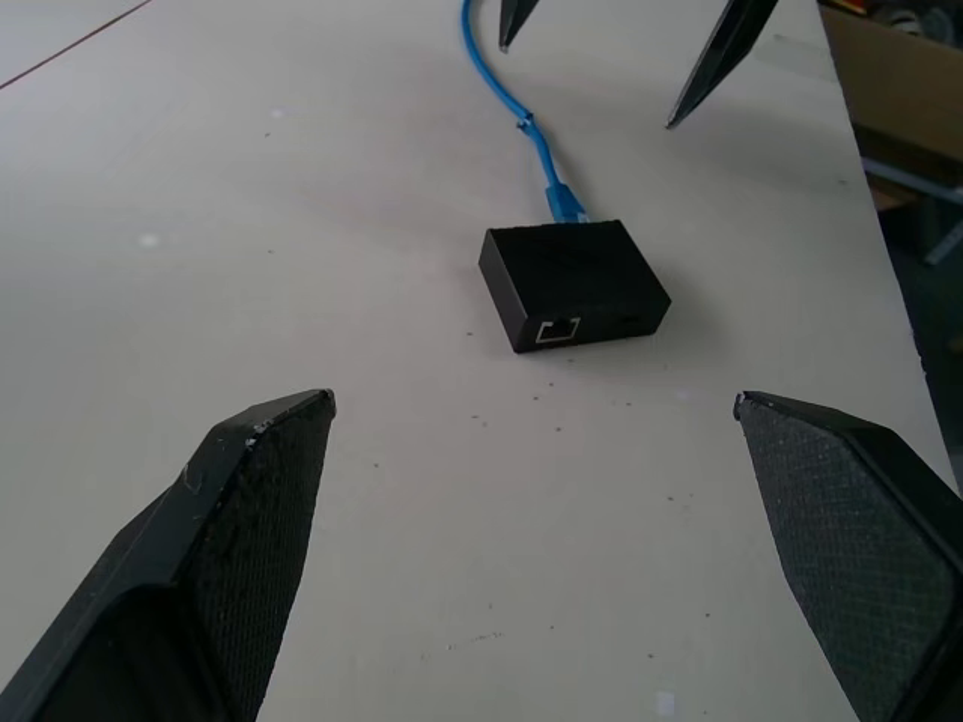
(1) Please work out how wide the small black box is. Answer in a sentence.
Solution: The real width of the small black box is roughly 5.9 centimeters.
